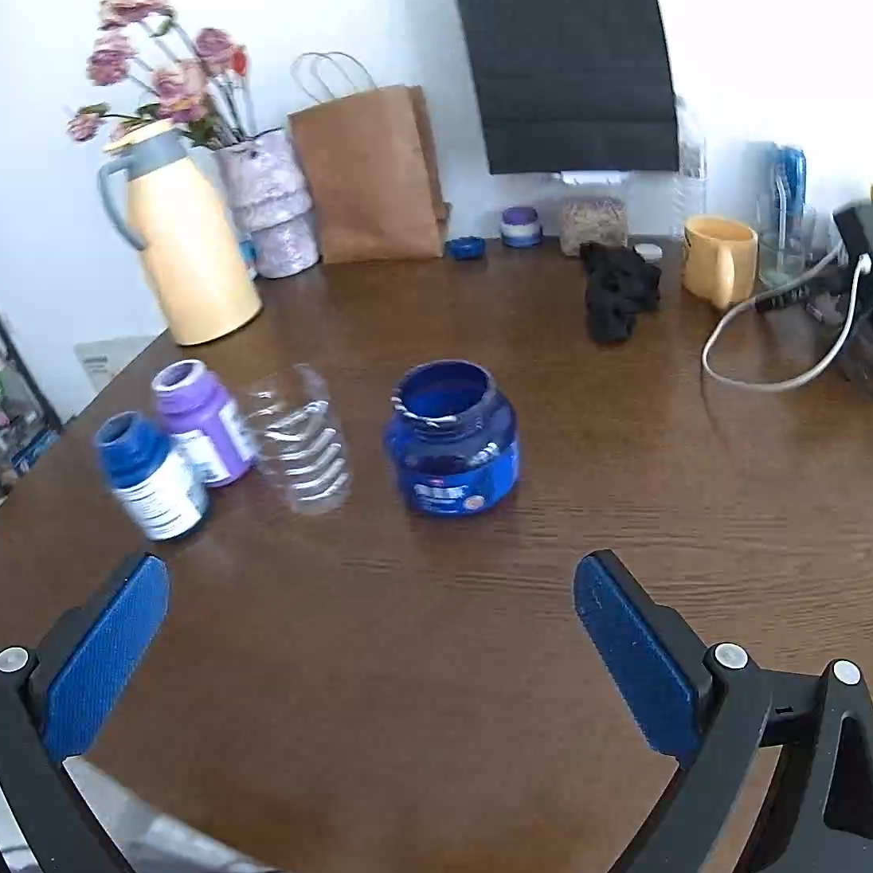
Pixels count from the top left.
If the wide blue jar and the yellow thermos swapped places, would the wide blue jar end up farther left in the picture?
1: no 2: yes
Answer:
2
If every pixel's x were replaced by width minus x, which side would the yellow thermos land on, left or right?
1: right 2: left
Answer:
1
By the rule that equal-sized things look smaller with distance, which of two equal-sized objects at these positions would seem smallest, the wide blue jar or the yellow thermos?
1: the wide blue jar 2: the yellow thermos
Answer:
2
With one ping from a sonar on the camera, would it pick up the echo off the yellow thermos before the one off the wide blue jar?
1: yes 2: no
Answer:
2
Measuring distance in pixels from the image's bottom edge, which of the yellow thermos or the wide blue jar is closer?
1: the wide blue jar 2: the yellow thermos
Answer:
1
